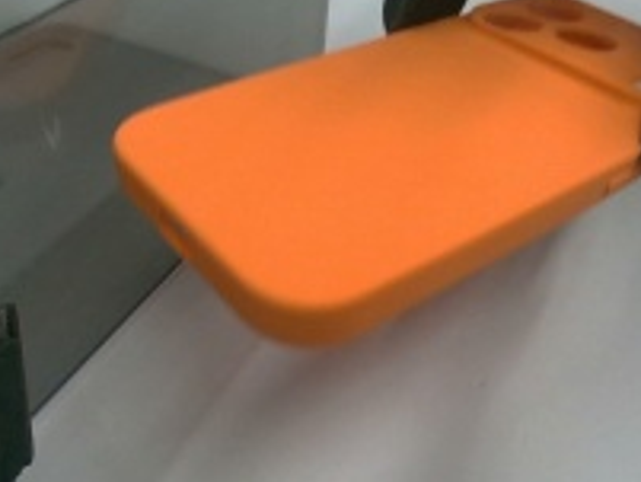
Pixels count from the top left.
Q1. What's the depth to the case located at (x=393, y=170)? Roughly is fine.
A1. That's 0.14 m.

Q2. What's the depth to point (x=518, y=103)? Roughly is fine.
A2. That's 0.17 m.

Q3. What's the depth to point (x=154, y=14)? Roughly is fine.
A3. That's 0.17 m.

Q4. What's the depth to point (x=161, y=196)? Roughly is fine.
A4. That's 0.13 m.

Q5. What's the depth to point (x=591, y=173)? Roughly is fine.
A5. That's 0.15 m.

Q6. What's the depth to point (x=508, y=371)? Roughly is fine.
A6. That's 0.21 m.

